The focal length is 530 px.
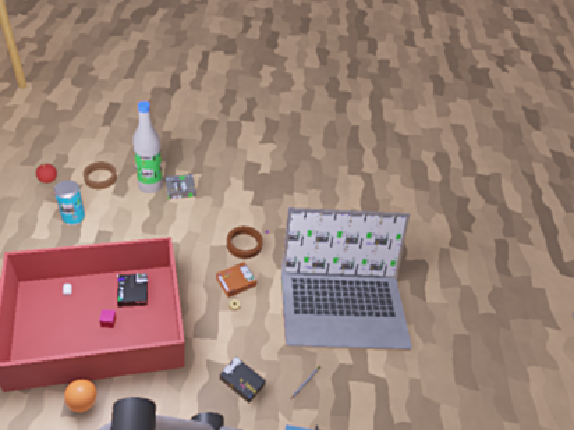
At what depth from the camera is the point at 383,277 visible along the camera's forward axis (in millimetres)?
1476

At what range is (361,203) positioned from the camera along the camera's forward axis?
1674mm

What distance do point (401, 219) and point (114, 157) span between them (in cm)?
90.5

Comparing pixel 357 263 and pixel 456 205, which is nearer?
pixel 357 263

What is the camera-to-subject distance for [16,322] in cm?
124.5

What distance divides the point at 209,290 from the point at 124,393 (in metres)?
0.335

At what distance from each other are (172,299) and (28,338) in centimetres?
35.0

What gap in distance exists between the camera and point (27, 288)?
51.54 inches

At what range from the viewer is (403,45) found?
2.358m

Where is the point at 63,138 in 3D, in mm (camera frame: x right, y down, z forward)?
(-733, -250, 1697)

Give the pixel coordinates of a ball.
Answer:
(80, 395)

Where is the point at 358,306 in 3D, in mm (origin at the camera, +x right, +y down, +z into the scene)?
(183, 239, 1403)

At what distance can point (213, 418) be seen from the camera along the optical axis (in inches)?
41.25

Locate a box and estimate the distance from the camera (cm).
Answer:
[243, 379], 120.9 cm

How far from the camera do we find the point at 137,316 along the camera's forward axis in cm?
130.2

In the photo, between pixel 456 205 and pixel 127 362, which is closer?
pixel 127 362

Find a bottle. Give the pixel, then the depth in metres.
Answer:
(146,153), 1.467 metres

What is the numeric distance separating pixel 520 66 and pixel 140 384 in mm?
2034

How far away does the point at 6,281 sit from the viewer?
3.947 ft
